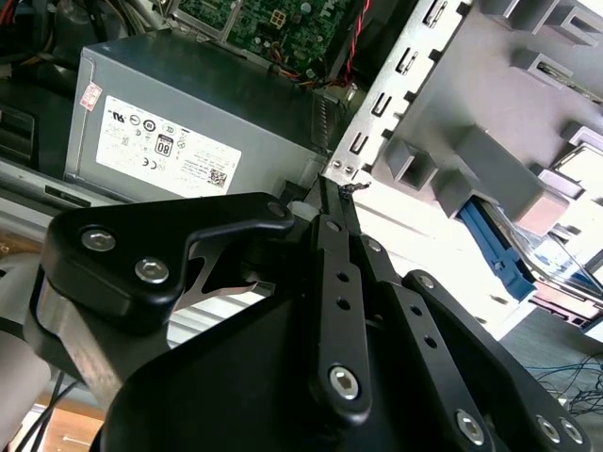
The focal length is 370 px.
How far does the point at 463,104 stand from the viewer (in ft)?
1.115

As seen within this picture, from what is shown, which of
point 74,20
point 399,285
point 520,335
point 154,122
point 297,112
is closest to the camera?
point 399,285

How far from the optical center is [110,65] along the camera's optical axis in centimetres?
18.9

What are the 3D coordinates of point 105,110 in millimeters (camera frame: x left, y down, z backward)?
(106, -62, -201)

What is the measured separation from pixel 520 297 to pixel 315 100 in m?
0.216

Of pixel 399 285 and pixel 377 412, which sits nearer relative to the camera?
pixel 377 412

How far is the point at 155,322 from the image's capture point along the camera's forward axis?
7.2 cm

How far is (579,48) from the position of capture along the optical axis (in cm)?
31.0

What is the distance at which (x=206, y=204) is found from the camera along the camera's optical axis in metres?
0.102

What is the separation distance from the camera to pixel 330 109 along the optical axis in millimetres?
307

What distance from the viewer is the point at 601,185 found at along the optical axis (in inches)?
14.80

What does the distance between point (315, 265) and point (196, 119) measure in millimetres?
140

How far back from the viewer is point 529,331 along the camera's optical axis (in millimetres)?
1613

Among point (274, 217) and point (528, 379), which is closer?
point (528, 379)

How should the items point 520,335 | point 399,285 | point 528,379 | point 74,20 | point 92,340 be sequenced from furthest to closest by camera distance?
point 520,335
point 74,20
point 399,285
point 528,379
point 92,340

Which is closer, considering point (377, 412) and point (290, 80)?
point (377, 412)

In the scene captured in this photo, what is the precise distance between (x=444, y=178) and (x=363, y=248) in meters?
0.294

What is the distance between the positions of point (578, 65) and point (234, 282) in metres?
0.366

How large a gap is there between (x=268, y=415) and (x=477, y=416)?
0.126 ft

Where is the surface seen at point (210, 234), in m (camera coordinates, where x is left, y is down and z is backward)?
(0.022, 0.003, -0.092)

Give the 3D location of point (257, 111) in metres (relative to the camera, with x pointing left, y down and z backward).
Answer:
(0.025, -0.067, -0.222)

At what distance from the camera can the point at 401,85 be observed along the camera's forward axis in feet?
0.573

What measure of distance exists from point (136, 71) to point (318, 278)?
16.4 cm
